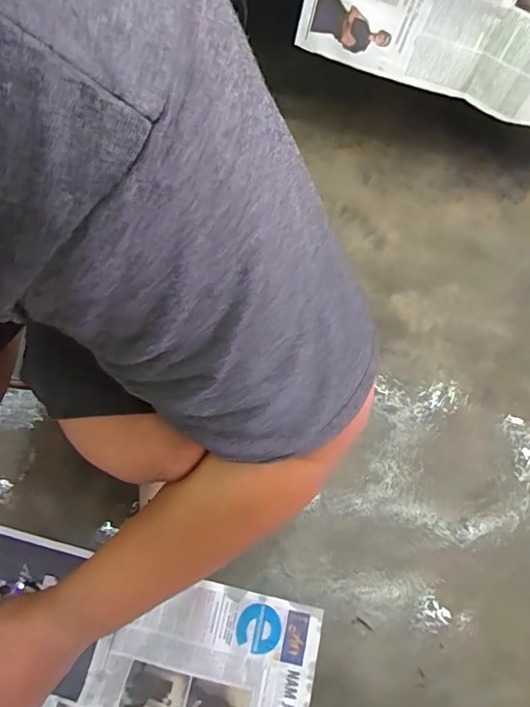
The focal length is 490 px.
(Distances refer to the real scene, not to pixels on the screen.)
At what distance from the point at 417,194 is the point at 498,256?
0.188m

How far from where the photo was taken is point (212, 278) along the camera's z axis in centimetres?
14.9

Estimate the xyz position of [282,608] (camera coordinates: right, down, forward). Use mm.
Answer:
(24, 346, 663)

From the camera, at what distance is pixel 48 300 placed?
138 millimetres

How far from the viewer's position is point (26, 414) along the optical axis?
0.745 metres

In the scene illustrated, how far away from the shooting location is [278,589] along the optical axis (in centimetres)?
67.4

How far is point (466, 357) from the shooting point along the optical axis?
799mm

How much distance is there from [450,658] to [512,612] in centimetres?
11.2

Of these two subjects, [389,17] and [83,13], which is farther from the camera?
[389,17]

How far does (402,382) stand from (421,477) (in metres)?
0.150

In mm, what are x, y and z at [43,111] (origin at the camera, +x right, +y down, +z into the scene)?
(-44, -48, 99)

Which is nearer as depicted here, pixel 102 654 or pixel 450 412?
pixel 102 654

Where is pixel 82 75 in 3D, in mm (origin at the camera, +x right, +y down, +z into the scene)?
(-36, -55, 99)

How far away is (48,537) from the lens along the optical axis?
693 millimetres

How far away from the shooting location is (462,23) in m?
0.694

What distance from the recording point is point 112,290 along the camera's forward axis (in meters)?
0.135

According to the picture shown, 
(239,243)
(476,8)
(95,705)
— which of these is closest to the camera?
(239,243)

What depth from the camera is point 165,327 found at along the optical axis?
0.152 m

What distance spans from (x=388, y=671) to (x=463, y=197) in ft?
2.600

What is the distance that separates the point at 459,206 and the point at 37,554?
904 millimetres

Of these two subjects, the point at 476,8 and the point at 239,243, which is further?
the point at 476,8

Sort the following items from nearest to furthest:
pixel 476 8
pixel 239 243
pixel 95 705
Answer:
pixel 239 243
pixel 95 705
pixel 476 8

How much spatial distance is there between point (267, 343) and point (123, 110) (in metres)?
0.102
